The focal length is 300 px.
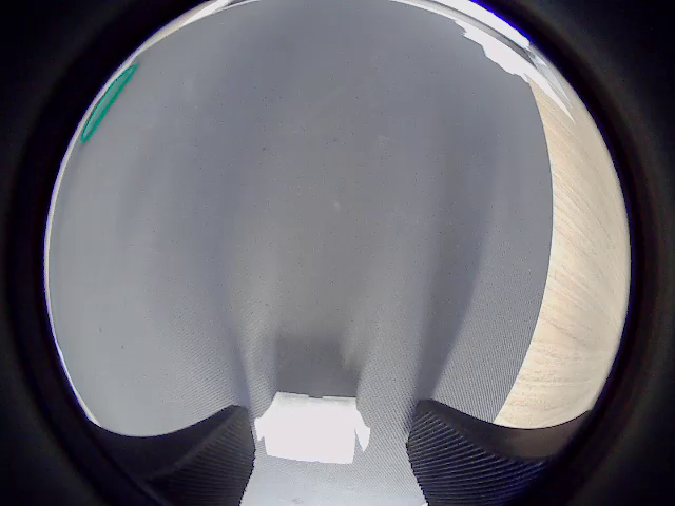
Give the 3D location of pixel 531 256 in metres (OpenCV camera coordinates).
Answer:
(0.069, -0.002, 0.085)

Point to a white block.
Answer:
(308, 428)

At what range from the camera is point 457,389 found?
3.31 inches

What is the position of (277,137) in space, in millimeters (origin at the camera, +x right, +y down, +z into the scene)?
(-20, -39, 85)

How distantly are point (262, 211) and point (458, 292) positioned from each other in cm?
6.3

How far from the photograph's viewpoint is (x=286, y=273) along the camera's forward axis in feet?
0.277

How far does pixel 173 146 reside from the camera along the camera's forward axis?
0.085m

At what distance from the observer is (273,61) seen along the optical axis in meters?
0.085

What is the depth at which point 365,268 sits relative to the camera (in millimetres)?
84

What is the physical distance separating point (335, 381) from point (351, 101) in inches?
3.51

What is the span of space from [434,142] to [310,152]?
0.040 metres

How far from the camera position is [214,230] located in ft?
0.277

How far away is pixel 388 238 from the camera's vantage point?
8.5 cm

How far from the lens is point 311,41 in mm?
85

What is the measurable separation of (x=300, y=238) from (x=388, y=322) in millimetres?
35
